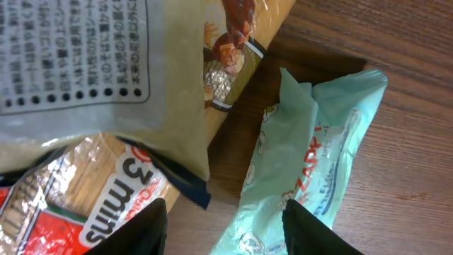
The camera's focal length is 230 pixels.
Is the gripper pointing at the teal packet tightly enough, meaning within 2 cm? True or false? Answer: False
what's the forward distance to the teal packet from the fingertips along the gripper's pointing direction Answer: It's 1.4 cm.
